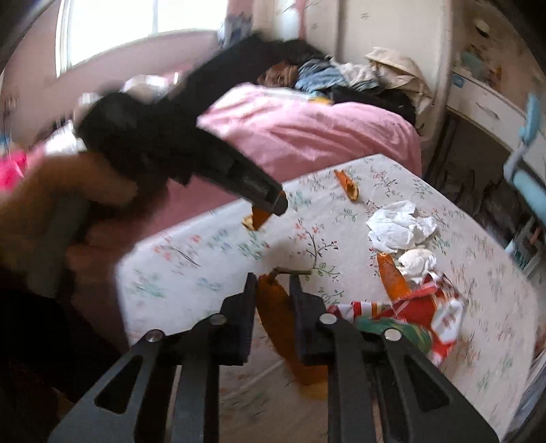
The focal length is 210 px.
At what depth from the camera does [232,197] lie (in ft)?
0.873

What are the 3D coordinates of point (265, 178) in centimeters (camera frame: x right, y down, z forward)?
(-0.4, -2.7, 10.8)

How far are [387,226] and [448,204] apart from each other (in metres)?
0.193

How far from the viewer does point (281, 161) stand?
30.6cm

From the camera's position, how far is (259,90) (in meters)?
0.684

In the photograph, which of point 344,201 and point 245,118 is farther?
point 245,118

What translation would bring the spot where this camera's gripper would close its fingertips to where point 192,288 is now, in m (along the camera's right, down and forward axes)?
(-0.074, 0.017, 0.045)

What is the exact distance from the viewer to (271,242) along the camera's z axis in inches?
8.56

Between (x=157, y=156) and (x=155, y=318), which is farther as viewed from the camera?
(x=155, y=318)

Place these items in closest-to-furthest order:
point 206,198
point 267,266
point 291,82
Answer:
1. point 267,266
2. point 206,198
3. point 291,82

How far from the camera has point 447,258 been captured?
20.5 centimetres

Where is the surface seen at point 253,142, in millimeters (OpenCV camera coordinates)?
(-31, -137, 312)

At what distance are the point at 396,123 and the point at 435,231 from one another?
39.1 cm

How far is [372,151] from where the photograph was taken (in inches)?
15.46

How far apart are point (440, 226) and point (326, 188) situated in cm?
19.2

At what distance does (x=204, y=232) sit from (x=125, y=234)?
4.76 inches

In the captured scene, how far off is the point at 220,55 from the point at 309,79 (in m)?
0.926

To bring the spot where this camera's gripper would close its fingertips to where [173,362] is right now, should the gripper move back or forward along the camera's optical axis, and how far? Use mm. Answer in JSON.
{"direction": "back", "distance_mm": 66}

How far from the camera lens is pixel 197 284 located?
6.99 inches

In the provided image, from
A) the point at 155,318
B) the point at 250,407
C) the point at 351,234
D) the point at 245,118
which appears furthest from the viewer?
the point at 245,118

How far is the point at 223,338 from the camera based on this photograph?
0.234 ft

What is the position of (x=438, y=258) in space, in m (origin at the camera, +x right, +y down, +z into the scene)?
(0.213, 0.037, 0.207)

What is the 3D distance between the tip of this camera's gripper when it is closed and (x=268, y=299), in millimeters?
9

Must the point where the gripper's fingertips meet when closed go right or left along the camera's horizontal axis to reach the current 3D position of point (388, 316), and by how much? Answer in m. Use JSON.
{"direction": "right", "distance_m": 0.093}

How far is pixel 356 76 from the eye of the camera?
2.061 feet

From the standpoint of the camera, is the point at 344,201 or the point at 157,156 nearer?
the point at 157,156

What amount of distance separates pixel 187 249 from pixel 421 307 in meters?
0.227
